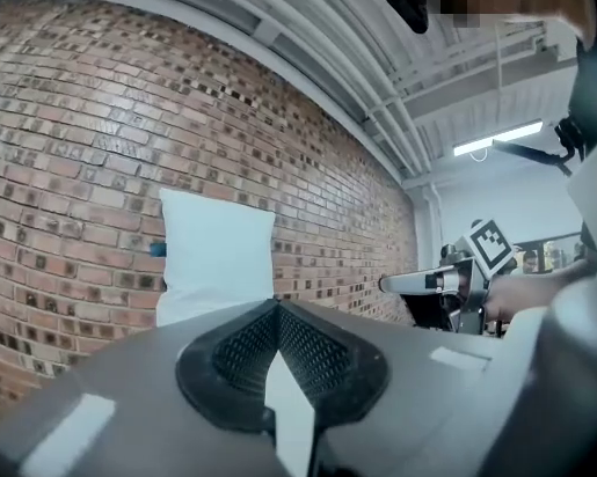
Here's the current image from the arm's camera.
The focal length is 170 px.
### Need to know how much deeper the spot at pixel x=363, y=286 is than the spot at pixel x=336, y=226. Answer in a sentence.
Along the optical axis, the spot at pixel x=363, y=286 lies beyond the spot at pixel x=336, y=226 by 21.6 cm.

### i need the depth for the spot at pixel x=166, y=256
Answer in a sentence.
The camera's distance to the spot at pixel x=166, y=256 comes out to 39.1 cm.

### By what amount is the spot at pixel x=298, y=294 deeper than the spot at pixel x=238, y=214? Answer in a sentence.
From the viewpoint, the spot at pixel x=298, y=294 is farther than the spot at pixel x=238, y=214 by approximately 36.3 cm.

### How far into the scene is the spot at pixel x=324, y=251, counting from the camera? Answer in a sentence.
The photo places the spot at pixel x=324, y=251 at a depth of 104.5 cm.

